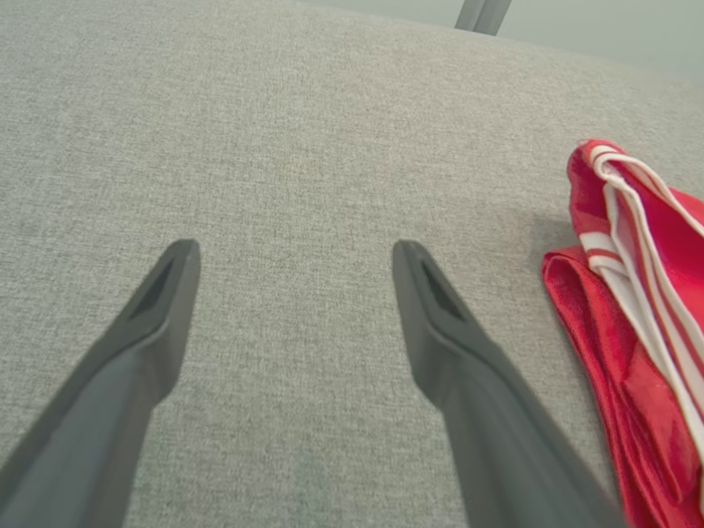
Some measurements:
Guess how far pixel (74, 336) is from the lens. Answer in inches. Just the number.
6.0
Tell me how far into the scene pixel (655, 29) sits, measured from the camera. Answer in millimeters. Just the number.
792
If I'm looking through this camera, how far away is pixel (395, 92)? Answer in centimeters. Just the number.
29.8
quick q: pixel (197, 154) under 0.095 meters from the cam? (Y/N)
N.
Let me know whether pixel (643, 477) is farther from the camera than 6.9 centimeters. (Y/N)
Y.
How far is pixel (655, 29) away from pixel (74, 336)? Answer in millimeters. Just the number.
945
